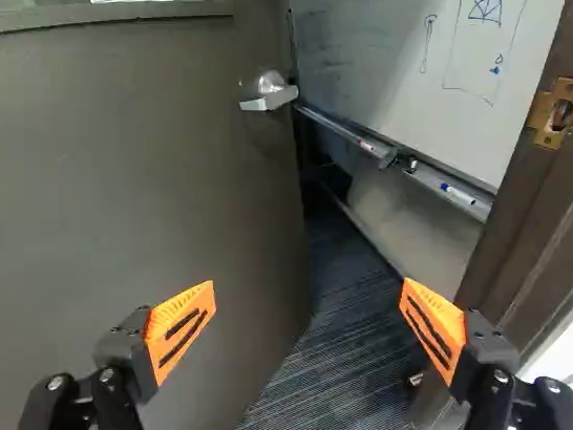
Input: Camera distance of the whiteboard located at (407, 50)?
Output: 826 millimetres
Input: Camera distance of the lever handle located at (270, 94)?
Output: 544 millimetres
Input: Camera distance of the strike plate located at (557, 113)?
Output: 245 millimetres
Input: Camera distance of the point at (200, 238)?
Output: 572 millimetres
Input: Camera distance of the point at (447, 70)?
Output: 698 millimetres
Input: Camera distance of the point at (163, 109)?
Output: 449 millimetres
